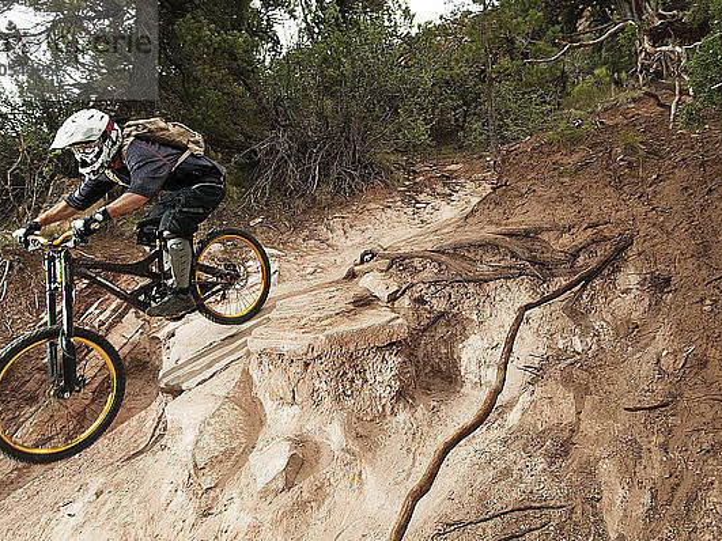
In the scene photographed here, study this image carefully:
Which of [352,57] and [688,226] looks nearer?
[688,226]

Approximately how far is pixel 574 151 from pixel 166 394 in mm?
4292

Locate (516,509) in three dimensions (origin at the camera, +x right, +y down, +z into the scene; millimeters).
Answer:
(708, 1090, 2304)

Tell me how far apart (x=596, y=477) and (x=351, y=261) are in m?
3.06

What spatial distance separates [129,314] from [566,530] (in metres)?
3.94

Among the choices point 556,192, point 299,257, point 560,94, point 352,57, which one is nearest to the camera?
point 556,192

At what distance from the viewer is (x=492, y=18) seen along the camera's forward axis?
617 cm

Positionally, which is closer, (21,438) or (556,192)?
(21,438)

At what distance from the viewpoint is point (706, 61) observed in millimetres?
3104

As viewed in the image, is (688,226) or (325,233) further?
(325,233)

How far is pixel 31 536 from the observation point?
117 inches

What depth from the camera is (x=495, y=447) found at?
8.67 ft

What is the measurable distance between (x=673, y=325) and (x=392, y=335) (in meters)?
1.63

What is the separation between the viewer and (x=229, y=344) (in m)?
3.75

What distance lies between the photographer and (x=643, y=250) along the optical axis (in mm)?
3331

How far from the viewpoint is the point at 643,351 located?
288 centimetres

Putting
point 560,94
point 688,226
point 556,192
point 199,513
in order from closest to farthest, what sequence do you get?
point 199,513 → point 688,226 → point 556,192 → point 560,94

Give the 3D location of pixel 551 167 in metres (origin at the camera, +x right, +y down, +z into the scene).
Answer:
(1.81, -0.97, 4.79)

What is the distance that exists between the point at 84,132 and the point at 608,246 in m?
3.43

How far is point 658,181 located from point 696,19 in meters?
2.00

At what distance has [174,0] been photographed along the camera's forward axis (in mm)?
6136

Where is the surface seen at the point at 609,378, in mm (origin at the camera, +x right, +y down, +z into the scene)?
(1393, 605, 2822)

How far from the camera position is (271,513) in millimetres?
2645
